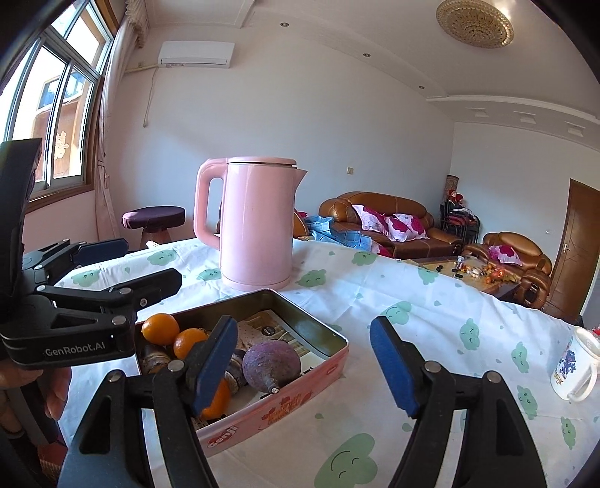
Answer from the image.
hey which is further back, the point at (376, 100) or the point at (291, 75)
The point at (376, 100).

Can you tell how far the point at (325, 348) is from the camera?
0.9 ft.

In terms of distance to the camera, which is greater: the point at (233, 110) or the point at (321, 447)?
The point at (233, 110).

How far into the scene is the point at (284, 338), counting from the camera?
0.9 ft.

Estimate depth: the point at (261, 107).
6.9 ft.

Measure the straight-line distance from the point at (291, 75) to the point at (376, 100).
4.3 ft.

